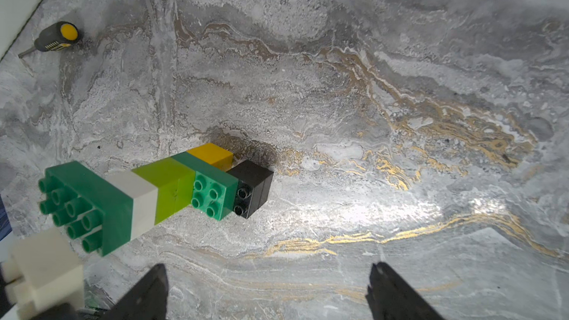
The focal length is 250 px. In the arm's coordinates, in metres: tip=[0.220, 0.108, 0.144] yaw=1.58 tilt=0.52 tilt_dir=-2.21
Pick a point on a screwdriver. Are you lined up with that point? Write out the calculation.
Screwdriver: at (57, 36)
Where the gripper would land: (340, 174)
Gap right in the picture ~ -0.352 m
Gap up in the picture ~ 0.129 m
Picture right, in the arm's axes = (cos(yaw), sin(yaw)) = (cos(1.58), sin(1.58)) = (-0.009, 1.000)
Picture up, in the arm's axes = (-sin(yaw), cos(yaw)) = (-1.000, -0.009)
Move = gap right * picture right + gap up * picture up = -0.352 * (-0.009, 1.000) + 0.129 * (-1.000, -0.009) = (-0.126, -0.353) m
New position = tip + move = (0.220, 0.108) + (-0.126, -0.353) = (0.094, -0.245) m
Distance to move = sqrt((-0.126)**2 + (-0.353)**2) = 0.375 m
Lined up (within 0.02 m)? 0.375 >= 0.02, so no
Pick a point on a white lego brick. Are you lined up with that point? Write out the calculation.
White lego brick: at (132, 184)
Where the gripper would land: (340, 174)
Gap right in the picture ~ -0.126 m
Gap up in the picture ~ 0.004 m
Picture right, in the arm's axes = (cos(yaw), sin(yaw)) = (cos(1.58), sin(1.58)) = (-0.009, 1.000)
Picture up, in the arm's axes = (-sin(yaw), cos(yaw)) = (-1.000, -0.009)
Move = gap right * picture right + gap up * picture up = -0.126 * (-0.009, 1.000) + 0.004 * (-1.000, -0.009) = (-0.003, -0.126) m
New position = tip + move = (0.220, 0.108) + (-0.003, -0.126) = (0.217, -0.018) m
Distance to move = sqrt((-0.003)**2 + (-0.126)**2) = 0.126 m
Lined up (within 0.02 m)? 0.126 >= 0.02, so no
